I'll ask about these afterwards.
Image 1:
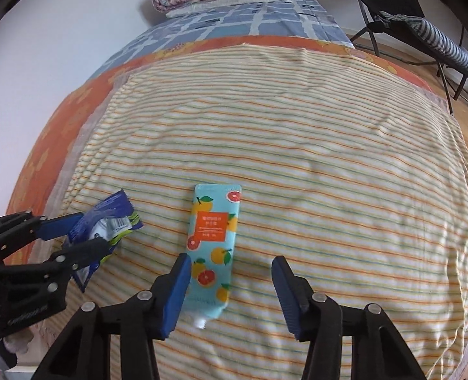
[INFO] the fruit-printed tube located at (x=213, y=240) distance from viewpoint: 13.4 cm.
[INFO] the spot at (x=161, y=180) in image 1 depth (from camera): 17.4 cm.
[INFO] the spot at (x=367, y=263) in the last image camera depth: 11.4 cm.
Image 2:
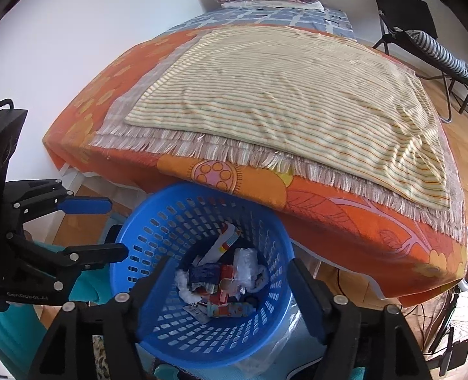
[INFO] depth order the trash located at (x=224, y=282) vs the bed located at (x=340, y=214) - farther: The trash.
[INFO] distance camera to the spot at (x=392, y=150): 19.0 cm.
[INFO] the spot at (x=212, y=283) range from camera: 35.7 cm.
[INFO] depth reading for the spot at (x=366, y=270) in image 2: 25.6 cm.
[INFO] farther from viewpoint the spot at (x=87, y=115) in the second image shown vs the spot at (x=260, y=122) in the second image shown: The spot at (x=87, y=115) in the second image shown.
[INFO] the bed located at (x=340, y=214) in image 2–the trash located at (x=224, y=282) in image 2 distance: 25.5 cm.
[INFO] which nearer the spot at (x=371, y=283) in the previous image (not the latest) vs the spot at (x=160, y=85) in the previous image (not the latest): The spot at (x=371, y=283) in the previous image (not the latest).
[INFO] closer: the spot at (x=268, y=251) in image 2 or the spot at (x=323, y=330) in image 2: The spot at (x=323, y=330) in image 2.
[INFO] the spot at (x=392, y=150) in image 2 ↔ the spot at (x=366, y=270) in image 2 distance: 19.6 cm.
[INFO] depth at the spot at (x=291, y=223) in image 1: 13.7 cm.
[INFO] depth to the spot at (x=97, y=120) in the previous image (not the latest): 26.7 cm.
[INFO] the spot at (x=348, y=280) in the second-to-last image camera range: 11.1 cm.
